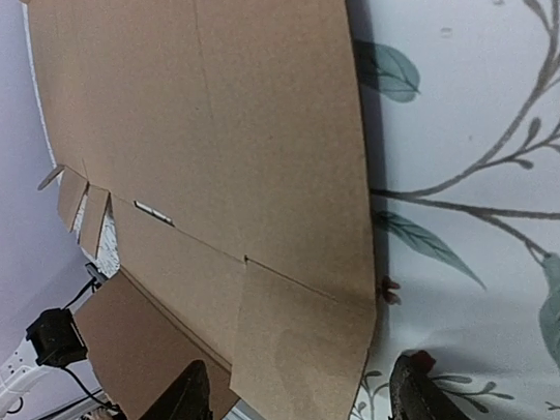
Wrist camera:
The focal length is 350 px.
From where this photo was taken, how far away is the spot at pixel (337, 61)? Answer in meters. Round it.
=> around 0.07 meters
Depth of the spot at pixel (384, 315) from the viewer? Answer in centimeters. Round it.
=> around 9 centimeters
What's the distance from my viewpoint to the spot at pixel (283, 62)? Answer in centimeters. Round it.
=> around 8 centimeters
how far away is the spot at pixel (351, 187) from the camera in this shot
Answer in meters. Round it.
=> around 0.08 meters
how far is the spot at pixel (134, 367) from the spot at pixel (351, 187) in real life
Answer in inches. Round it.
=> around 7 inches
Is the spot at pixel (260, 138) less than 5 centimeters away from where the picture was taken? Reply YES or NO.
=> NO
